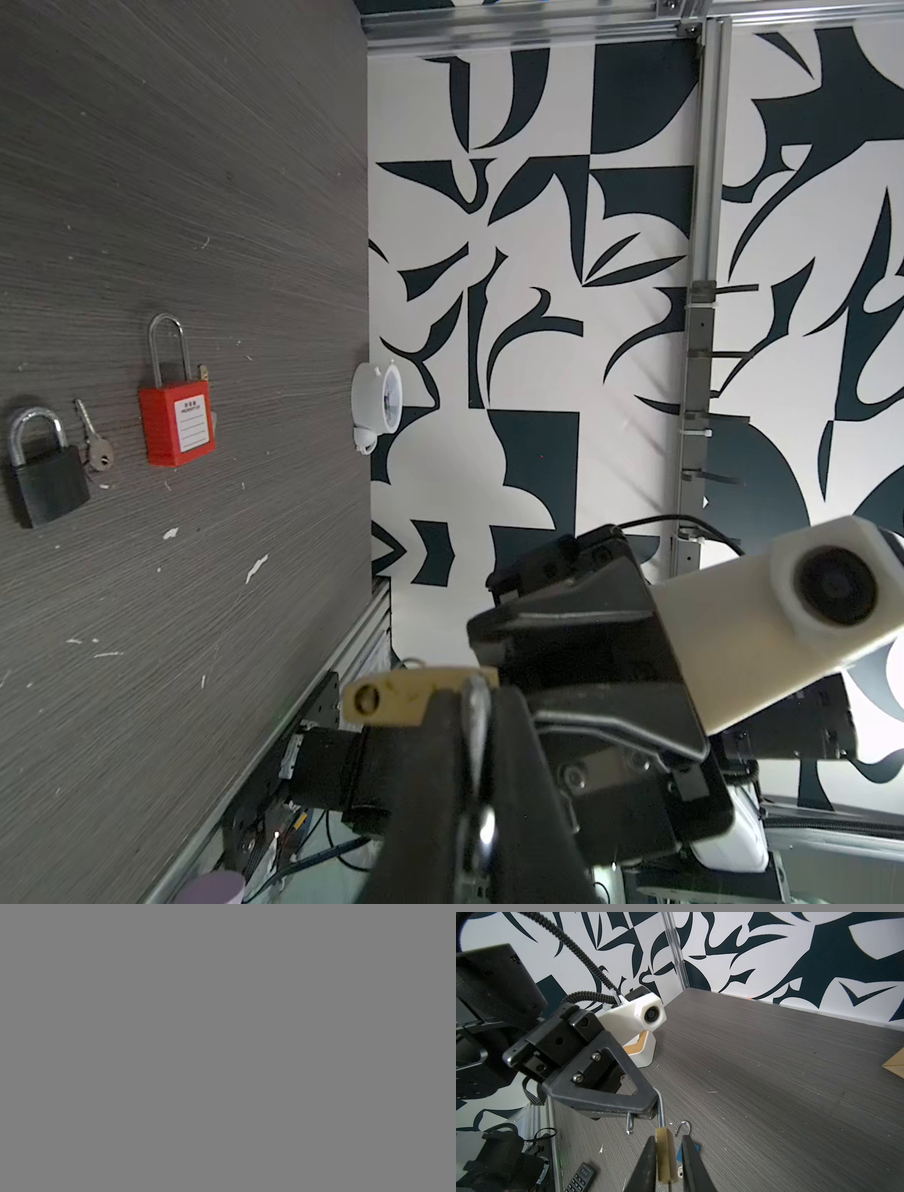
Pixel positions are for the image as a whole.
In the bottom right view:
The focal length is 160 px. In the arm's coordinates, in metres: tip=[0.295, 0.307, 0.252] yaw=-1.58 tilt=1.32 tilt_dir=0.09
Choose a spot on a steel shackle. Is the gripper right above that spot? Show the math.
Steel shackle: pixel (660, 1108)
Where the gripper would land: (668, 1143)
Gap right in the picture ≈ -0.005 m
Gap up in the picture ≈ 0.023 m
Picture right, in the arm's axes = (cos(yaw), sin(yaw)) = (cos(-1.58), sin(-1.58)) = (-0.009, -1.000)
Picture up, in the arm's axes = (-sin(yaw), cos(yaw)) = (1.000, -0.009)
Move = gap right × picture right + gap up × picture up = -0.005 × (-0.009, -1.000) + 0.023 × (1.000, -0.009) = (0.023, 0.005) m
Goal = tip + move = (0.295, 0.307) + (0.023, 0.005) = (0.318, 0.312) m
Distance to move = √(0.023² + 0.005²) = 0.024 m
Lined up (within 0.02 m)? 0.024 ≥ 0.02, so no
